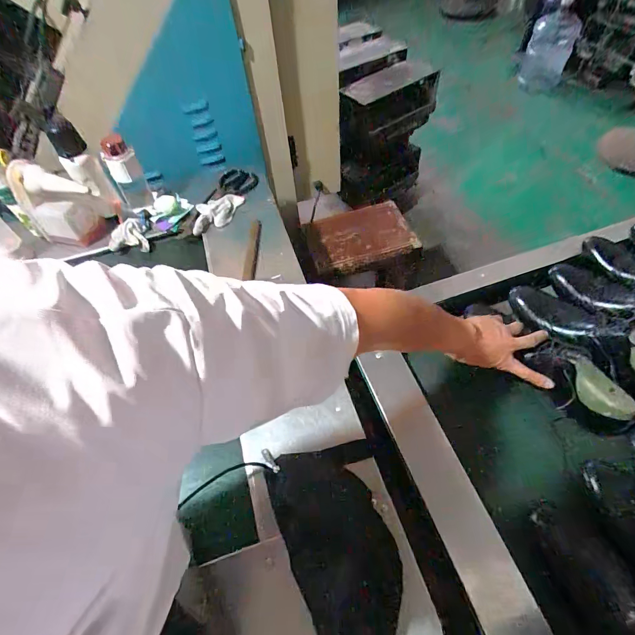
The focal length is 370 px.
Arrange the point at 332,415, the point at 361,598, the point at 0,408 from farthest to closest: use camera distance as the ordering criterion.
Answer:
the point at 332,415
the point at 361,598
the point at 0,408

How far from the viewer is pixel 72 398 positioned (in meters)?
0.17

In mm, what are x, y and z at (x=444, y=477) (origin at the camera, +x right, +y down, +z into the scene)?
(203, 257, 588)

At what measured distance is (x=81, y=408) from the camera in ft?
0.57

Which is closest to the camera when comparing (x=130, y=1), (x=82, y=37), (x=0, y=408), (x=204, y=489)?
(x=0, y=408)

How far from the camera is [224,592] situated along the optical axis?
1.736ft

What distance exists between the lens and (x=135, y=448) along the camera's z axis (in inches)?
7.96

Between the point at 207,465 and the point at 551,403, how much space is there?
585 mm

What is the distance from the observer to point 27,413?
0.16 metres

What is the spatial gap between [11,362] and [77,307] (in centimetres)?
3.8

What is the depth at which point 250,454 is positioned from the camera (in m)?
0.63

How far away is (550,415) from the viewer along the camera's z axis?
0.60 meters

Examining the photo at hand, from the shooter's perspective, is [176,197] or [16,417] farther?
[176,197]

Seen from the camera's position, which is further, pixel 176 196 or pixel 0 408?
pixel 176 196

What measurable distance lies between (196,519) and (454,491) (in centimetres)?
40.5

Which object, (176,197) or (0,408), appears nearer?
(0,408)

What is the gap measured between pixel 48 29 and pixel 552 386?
147.7cm

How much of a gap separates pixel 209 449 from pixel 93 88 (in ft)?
3.65

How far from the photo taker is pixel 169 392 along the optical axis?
198mm

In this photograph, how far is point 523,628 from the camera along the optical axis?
47.2 cm

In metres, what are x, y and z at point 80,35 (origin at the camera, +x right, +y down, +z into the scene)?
(-0.617, -0.734, 0.956)

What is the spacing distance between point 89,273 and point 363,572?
548 millimetres

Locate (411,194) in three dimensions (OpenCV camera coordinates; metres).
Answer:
(0.479, -0.628, 1.874)
